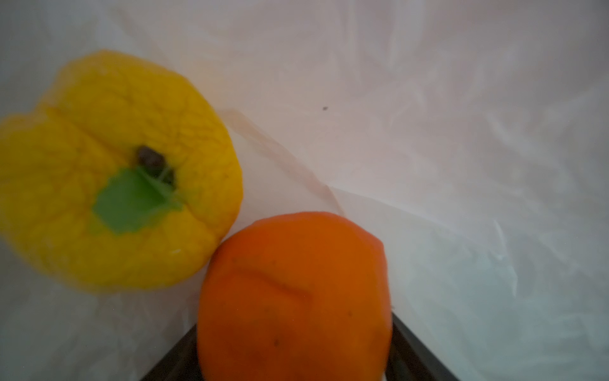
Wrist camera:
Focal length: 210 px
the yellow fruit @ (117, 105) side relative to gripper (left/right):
Left.
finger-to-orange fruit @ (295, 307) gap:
4cm.
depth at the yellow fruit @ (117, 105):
6cm.
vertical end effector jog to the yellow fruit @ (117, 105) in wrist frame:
8cm up.
